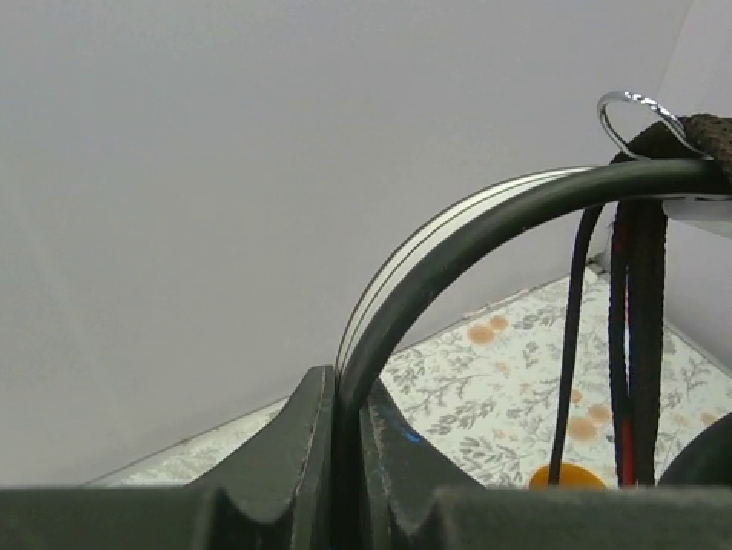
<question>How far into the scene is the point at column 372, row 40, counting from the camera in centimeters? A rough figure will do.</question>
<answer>61 centimetres</answer>
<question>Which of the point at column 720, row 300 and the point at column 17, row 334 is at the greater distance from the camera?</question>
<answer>The point at column 720, row 300</answer>
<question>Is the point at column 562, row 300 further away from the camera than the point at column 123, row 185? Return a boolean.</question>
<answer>True</answer>
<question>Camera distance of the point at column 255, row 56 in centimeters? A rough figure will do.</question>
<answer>56 centimetres</answer>
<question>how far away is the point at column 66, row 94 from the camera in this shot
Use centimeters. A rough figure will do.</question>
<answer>50 centimetres</answer>
